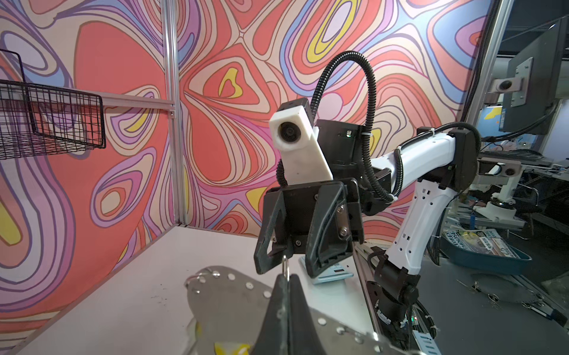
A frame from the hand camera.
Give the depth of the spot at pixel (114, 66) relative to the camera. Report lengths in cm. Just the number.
55.5
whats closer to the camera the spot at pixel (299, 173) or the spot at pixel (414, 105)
spot at pixel (299, 173)
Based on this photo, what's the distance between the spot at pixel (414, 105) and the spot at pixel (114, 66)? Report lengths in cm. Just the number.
92.0
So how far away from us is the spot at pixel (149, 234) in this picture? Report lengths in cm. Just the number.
73.4
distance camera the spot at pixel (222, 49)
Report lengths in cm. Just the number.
70.6
